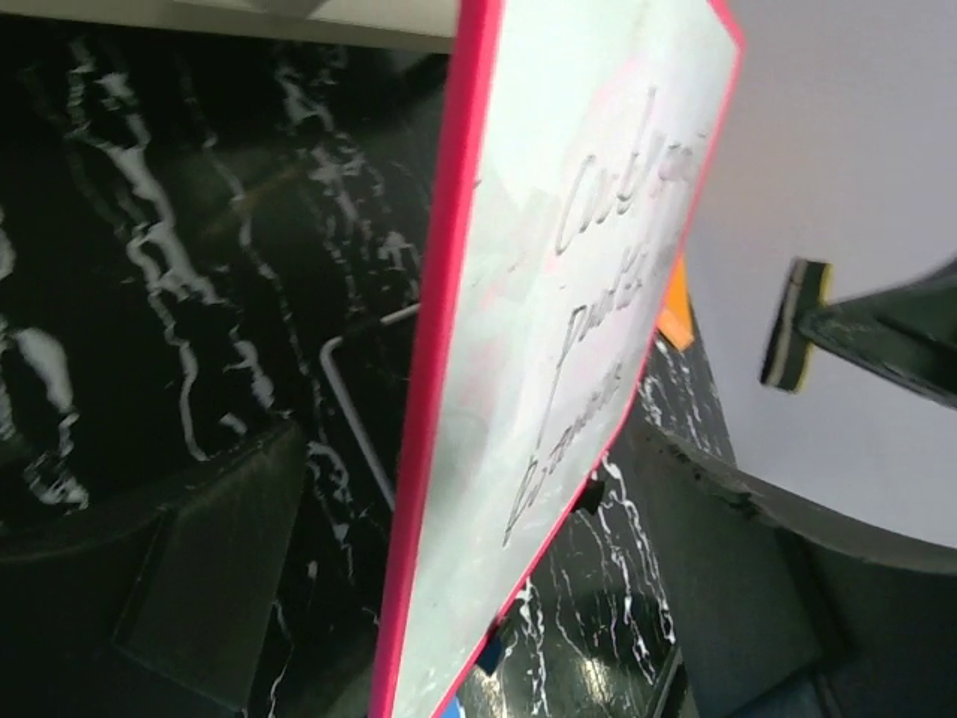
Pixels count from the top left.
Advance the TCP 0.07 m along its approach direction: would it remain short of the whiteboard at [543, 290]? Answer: No.
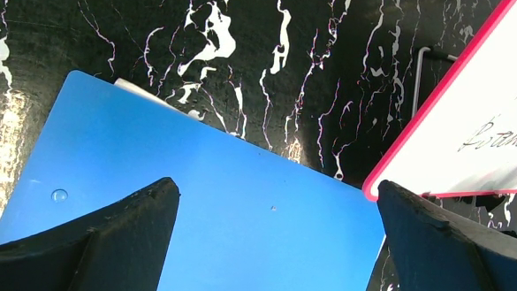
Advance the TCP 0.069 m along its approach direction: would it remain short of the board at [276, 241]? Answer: No.
